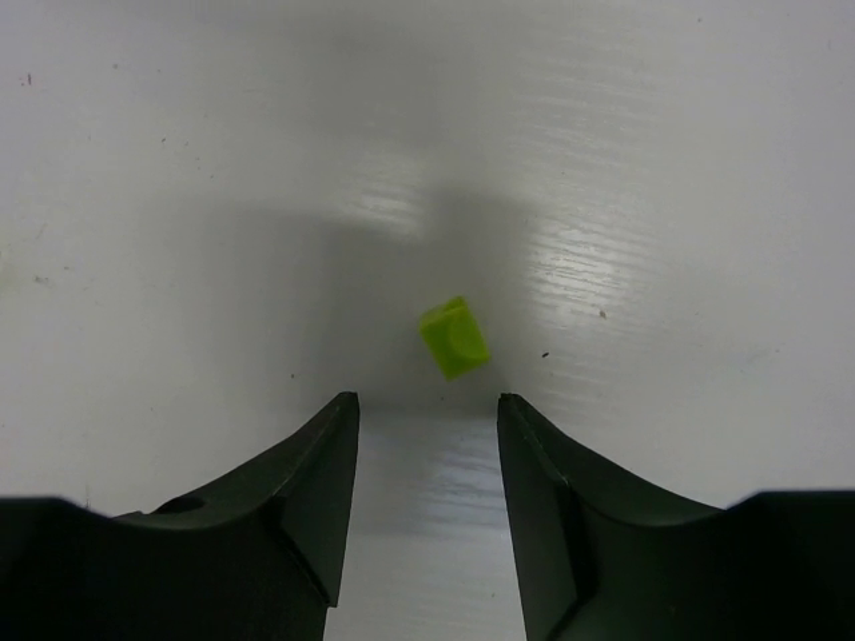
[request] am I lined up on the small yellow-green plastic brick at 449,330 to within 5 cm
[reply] Yes.
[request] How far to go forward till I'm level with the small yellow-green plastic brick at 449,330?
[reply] 7 mm.
